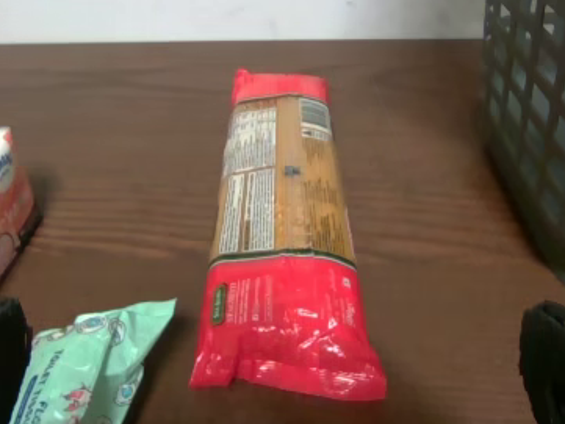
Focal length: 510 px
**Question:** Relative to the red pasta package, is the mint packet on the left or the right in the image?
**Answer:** left

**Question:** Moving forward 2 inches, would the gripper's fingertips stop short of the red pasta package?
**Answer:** yes

